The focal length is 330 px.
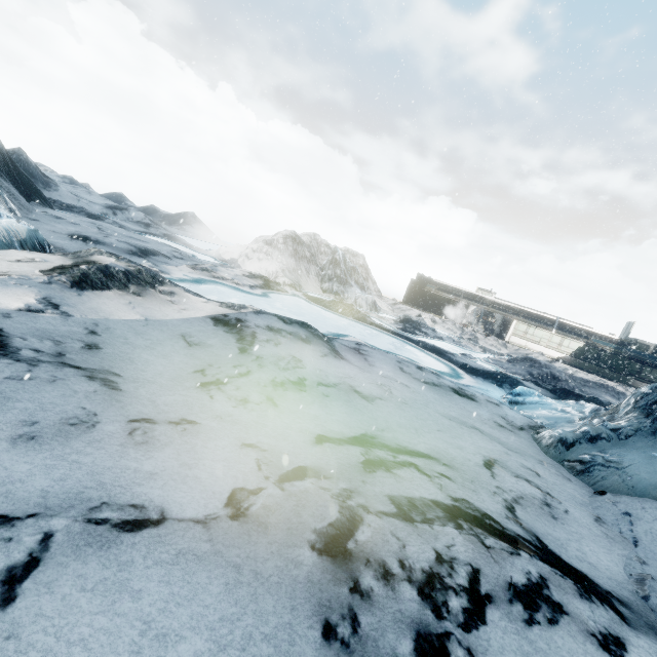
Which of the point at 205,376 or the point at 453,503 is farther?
the point at 205,376

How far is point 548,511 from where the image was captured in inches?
252

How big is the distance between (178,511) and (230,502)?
0.60 m

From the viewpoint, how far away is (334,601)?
10.5 ft

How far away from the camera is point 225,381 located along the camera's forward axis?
733cm

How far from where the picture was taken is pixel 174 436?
16.2ft

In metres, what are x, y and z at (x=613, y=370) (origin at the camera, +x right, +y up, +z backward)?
(30.19, -4.41, -34.81)

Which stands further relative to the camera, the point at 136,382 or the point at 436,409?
the point at 436,409

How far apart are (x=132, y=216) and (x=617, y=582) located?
50588 millimetres

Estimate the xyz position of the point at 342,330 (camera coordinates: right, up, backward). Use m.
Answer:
(0.87, -0.10, -20.66)

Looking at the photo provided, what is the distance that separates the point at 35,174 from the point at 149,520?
46.0m

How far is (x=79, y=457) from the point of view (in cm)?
400

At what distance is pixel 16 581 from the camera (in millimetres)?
2625

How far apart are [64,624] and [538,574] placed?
4.98 meters

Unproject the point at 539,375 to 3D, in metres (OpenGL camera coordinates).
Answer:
(15.23, -3.37, -23.72)

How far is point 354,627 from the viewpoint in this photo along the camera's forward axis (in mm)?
3014

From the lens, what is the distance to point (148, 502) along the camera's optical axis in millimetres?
3693

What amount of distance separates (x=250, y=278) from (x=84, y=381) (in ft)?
64.9

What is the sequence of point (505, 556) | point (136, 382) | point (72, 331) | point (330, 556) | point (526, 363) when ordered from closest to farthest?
point (330, 556), point (505, 556), point (136, 382), point (72, 331), point (526, 363)

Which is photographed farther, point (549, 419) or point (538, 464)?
point (549, 419)

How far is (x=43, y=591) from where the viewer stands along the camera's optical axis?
104 inches

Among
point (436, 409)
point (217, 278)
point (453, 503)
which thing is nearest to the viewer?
point (453, 503)

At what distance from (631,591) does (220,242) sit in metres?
58.4
